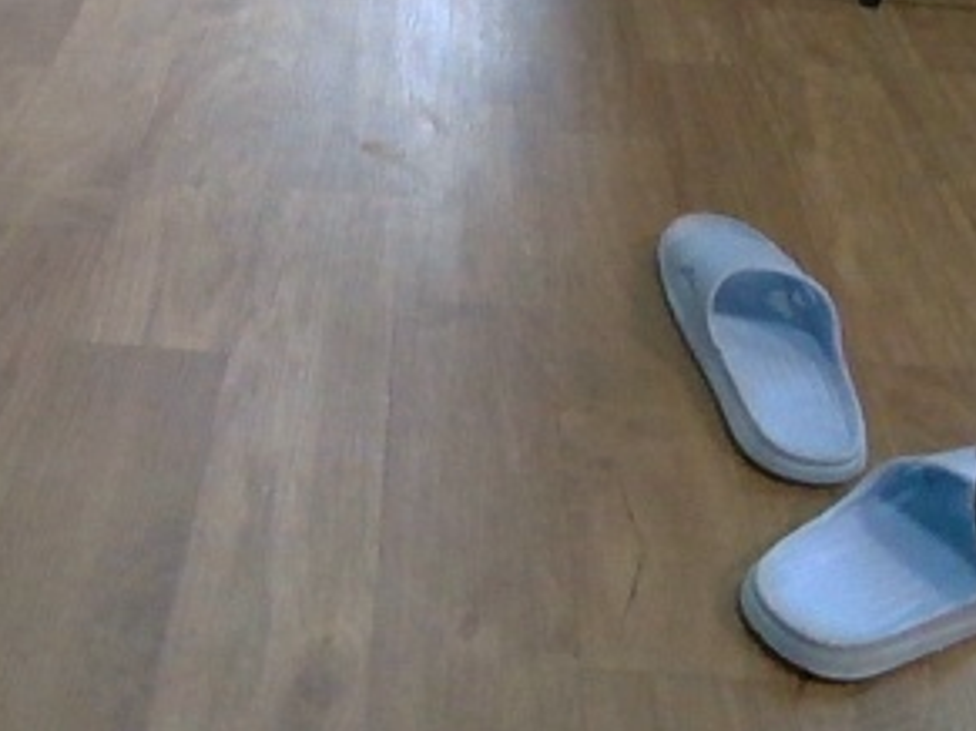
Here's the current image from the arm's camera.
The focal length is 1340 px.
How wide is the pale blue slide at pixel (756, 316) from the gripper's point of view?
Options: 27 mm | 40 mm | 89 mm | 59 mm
89 mm
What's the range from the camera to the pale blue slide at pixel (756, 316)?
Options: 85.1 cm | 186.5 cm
85.1 cm
